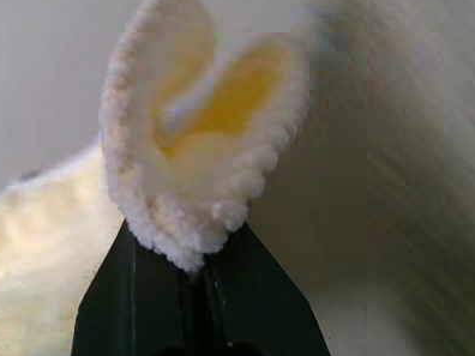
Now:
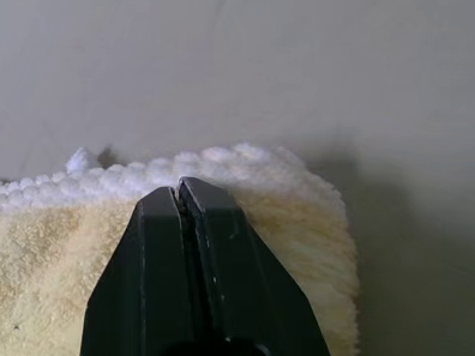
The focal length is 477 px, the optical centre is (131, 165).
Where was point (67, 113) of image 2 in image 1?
[1, 152]
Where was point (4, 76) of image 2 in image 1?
out of view
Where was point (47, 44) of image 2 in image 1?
out of view
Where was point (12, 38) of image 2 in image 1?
out of view
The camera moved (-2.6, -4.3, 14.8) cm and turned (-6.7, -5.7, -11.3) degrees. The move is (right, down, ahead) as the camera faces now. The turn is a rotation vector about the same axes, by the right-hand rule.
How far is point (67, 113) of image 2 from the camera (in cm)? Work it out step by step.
Same point in image 1: (1, 152)
Lens distortion: small
Without the rotation = (1, 152) rotated by (6.7, 5.7, 11.3) degrees = (60, 76)
Parallax in y = 76 - 113 = -37 px
Pixels from centre = 76 - 165 = -89 px
Depth = (focal length · move down - pixels from centre · move ahead) / parallax = (477 · (-4.3) - (-89) · 14.8) / (-37) = (-2051.1 - (-1317.2)) / (-37) = -733.9 / (-37) = 19.8 cm
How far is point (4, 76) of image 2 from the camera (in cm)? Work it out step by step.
Same point in image 1: out of view, so can't triangulate
Estimated depth ≈ 26.7 cm
